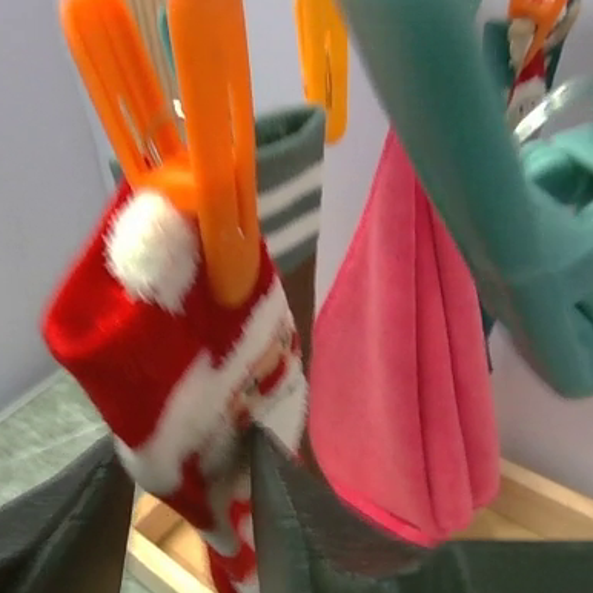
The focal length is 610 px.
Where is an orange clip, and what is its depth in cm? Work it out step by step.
Location: (320, 26)
Edge pixels: (304, 72), (348, 68)
Size in the image = sqrt((348 - 304)^2 + (72 - 68)^2) = 44 px
Real size ≈ 1.7 cm
Depth = focal length * real size / size in the image = 610 * 1.7 / 44 = 23.6 cm
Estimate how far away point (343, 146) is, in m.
0.43
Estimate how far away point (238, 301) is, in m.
0.12
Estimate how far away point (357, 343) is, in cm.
36.6
